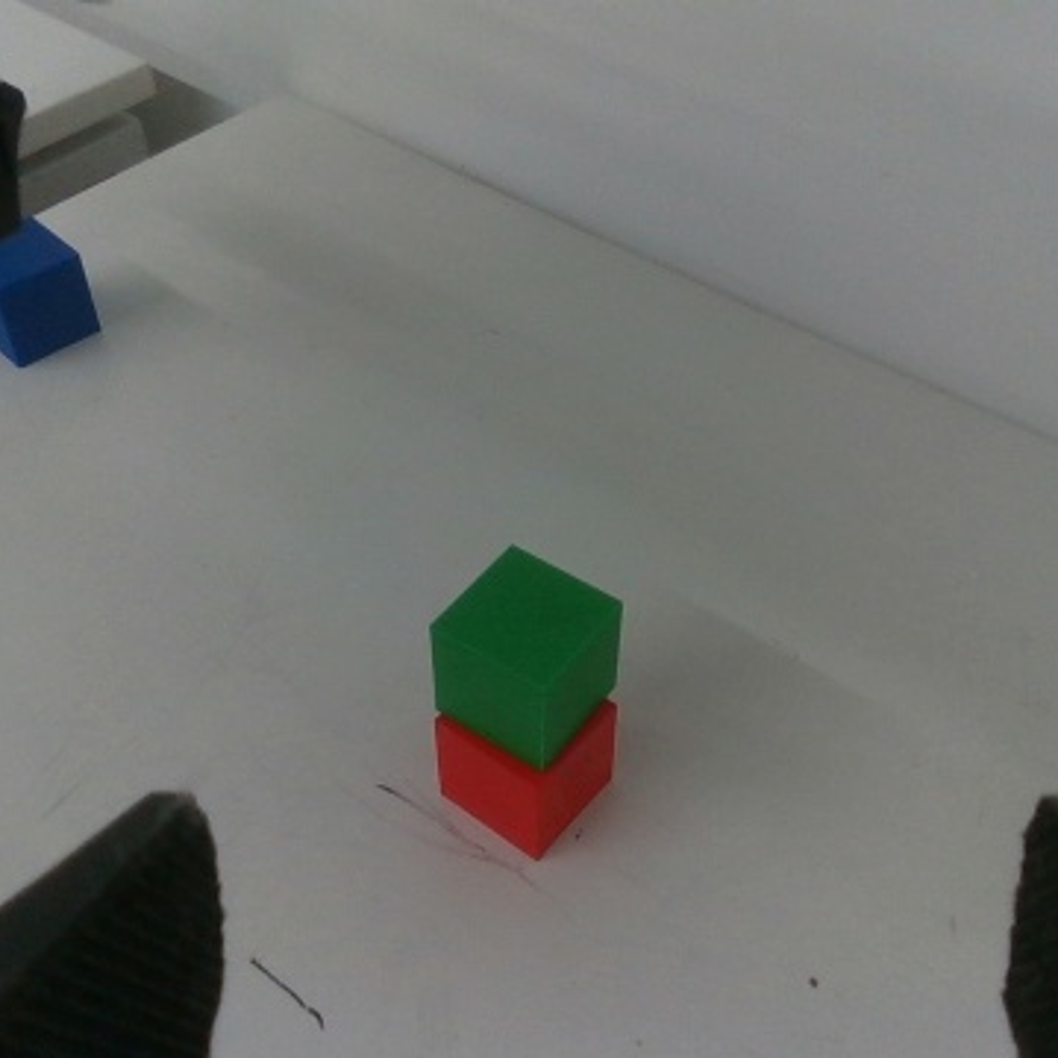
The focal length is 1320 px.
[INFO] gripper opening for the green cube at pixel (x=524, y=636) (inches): 2.5
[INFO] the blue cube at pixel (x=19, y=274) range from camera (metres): 0.694
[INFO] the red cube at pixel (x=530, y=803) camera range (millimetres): 489
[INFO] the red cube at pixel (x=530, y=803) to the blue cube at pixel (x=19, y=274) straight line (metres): 0.410
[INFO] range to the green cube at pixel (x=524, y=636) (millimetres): 453
